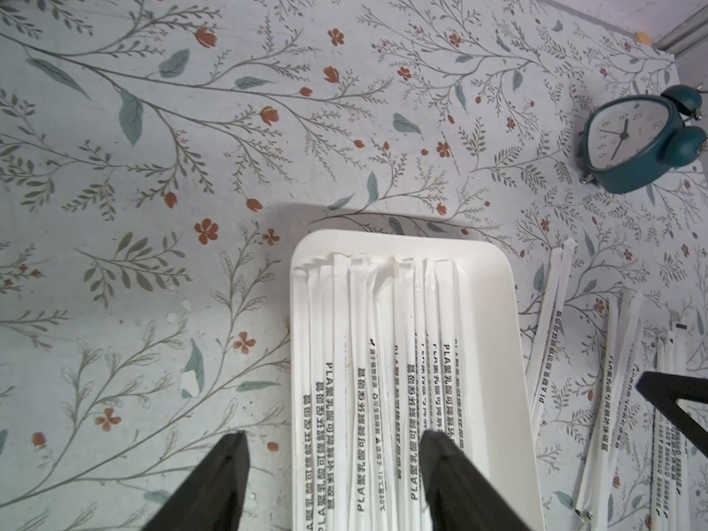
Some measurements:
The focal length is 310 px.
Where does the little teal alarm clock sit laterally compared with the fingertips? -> Right: 12.2 inches
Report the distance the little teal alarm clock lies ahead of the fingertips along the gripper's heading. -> Around 11.3 inches
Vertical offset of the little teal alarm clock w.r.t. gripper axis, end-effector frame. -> Up: 2.3 inches
